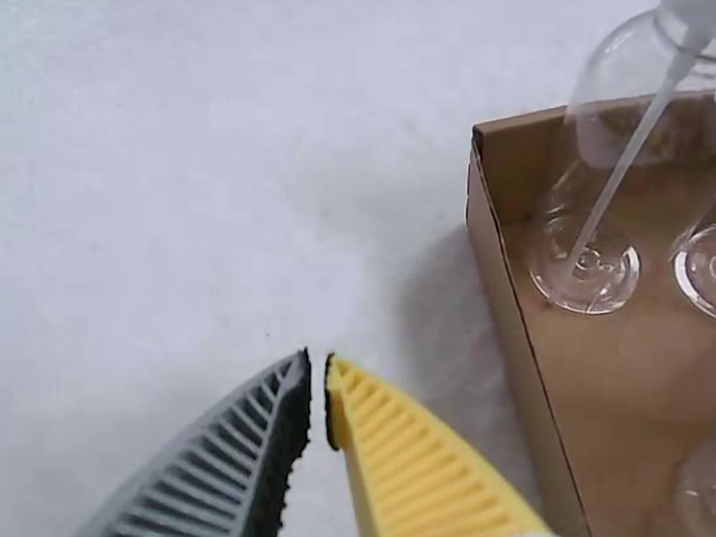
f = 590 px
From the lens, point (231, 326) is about 189 millimetres away.
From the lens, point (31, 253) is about 203 millimetres away.
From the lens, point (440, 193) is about 205 millimetres away.
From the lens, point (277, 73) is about 230 millimetres away.
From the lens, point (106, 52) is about 238 millimetres away.
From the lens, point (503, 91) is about 221 millimetres away.
